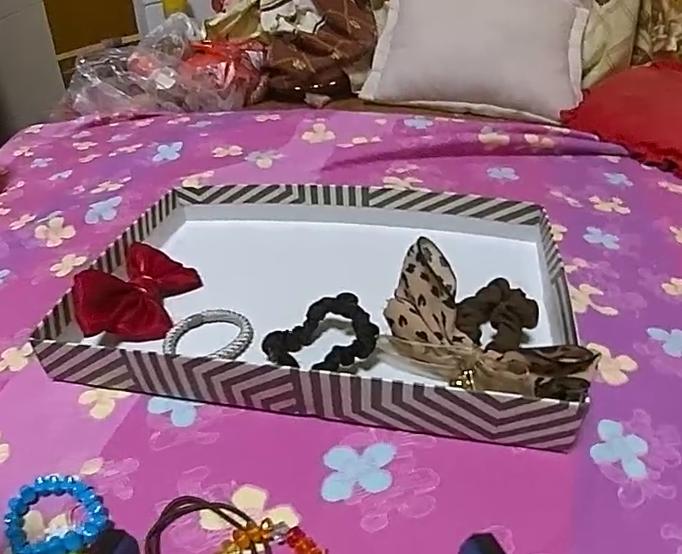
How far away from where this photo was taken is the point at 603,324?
0.34 metres

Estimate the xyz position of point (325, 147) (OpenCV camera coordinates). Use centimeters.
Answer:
(-1.6, -15.4, 60.8)

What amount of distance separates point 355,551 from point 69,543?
13.3cm

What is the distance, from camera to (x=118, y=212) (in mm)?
517

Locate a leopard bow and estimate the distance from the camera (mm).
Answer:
[425,307], 298 mm

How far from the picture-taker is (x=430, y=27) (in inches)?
37.40

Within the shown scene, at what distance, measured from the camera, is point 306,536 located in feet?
0.69

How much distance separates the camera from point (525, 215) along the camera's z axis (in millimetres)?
414

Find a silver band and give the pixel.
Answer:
[215, 335]

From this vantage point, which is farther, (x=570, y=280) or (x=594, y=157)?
(x=594, y=157)

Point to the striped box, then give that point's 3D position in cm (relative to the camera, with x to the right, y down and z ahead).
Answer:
(318,406), at (-1.1, 6.7, 26.6)

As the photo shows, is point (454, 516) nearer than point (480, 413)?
Yes

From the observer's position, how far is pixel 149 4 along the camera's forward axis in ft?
4.11

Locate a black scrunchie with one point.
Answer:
(322, 334)

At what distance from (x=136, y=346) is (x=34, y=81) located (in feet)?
5.29

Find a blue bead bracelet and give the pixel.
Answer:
[52,526]

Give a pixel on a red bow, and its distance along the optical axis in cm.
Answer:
(134, 304), 34.7 cm

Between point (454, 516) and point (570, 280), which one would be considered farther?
point (570, 280)

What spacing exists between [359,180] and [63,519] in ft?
1.41

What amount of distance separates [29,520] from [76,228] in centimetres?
35.8

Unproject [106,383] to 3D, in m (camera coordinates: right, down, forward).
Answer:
(-0.145, 0.062, 0.296)

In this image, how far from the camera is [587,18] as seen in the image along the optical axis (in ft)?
3.01

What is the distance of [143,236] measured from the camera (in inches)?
16.70
